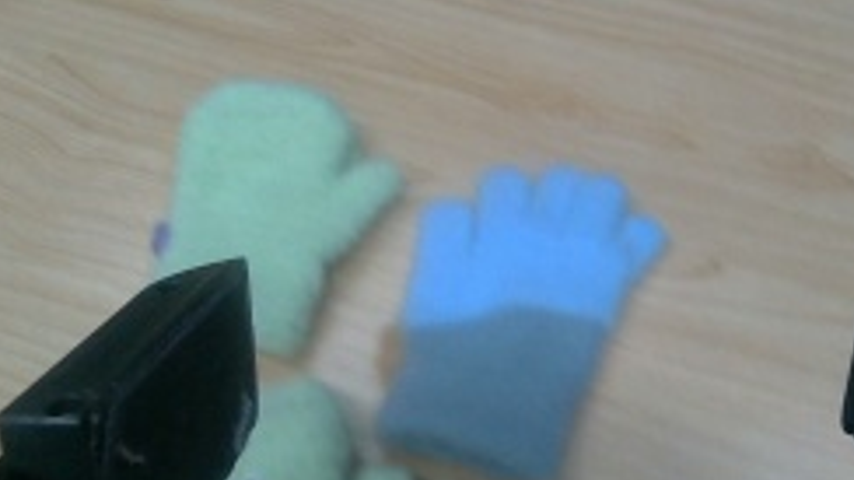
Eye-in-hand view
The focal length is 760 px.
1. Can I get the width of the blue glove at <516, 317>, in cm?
approximately 7.0cm
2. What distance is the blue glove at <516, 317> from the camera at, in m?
approximately 0.255m
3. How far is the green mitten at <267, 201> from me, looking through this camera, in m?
approximately 0.270m
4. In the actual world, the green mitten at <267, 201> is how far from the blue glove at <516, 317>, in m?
approximately 0.097m
